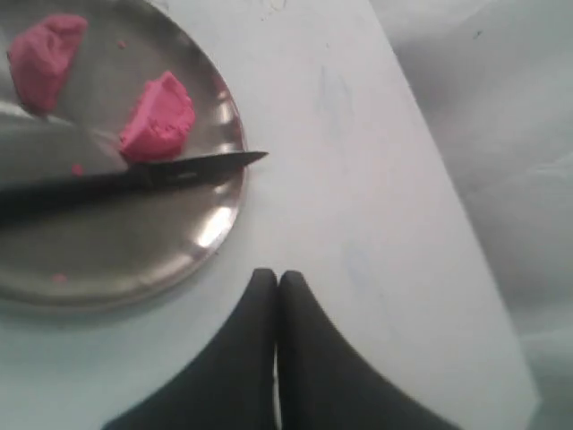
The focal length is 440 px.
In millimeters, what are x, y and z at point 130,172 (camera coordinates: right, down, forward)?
(-113, -17, 322)

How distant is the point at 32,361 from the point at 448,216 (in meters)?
0.501

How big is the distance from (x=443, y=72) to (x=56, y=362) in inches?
25.44

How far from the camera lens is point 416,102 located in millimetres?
720

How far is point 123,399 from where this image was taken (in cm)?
26.5

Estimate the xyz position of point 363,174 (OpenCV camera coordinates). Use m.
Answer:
(0.090, -0.024, 0.504)

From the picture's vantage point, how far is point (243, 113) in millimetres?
420

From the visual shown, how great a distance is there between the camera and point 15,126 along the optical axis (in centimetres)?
28.5

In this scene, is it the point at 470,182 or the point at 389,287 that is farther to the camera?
the point at 470,182

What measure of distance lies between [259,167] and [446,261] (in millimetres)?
283

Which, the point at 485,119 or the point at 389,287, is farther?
the point at 485,119

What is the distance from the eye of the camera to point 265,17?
504 millimetres

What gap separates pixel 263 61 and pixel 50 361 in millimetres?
339

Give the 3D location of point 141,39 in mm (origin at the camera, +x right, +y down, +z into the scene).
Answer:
(-123, -132, 379)

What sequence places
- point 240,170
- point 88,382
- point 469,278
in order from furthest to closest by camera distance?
point 469,278 → point 240,170 → point 88,382

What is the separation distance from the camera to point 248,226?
1.212 feet

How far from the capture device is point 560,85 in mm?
606

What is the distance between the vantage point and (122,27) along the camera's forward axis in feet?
1.218

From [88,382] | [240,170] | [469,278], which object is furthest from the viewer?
[469,278]

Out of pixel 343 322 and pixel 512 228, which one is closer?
pixel 343 322

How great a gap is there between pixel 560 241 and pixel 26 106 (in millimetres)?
675

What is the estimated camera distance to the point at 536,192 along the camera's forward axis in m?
0.645

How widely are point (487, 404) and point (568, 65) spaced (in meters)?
0.444
